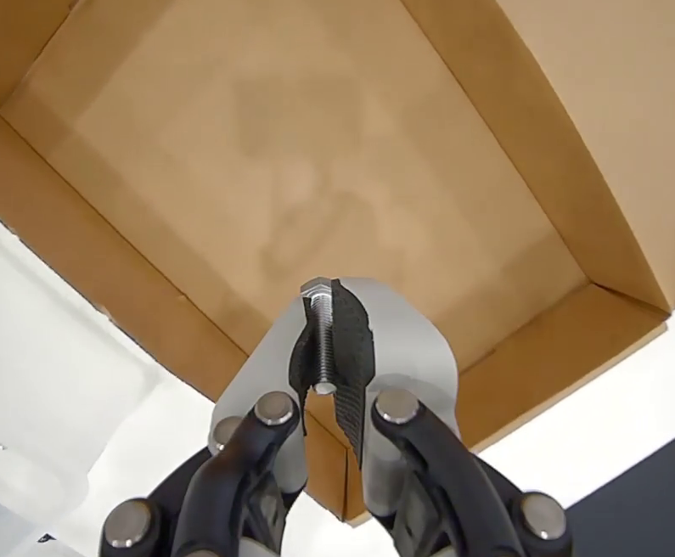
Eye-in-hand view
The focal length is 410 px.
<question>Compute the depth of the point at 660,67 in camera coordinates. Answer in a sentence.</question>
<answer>Along the camera's viewing axis, the point at 660,67 is 0.184 m out.</answer>
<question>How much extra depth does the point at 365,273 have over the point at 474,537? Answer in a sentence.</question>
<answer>From the camera, the point at 365,273 is more distant than the point at 474,537 by 0.196 m.</answer>
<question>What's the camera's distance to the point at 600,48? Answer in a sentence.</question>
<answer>In camera coordinates, the point at 600,48 has a depth of 0.169 m.</answer>
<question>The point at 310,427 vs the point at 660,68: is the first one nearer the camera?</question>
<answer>no</answer>
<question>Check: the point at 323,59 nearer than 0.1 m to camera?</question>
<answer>no</answer>
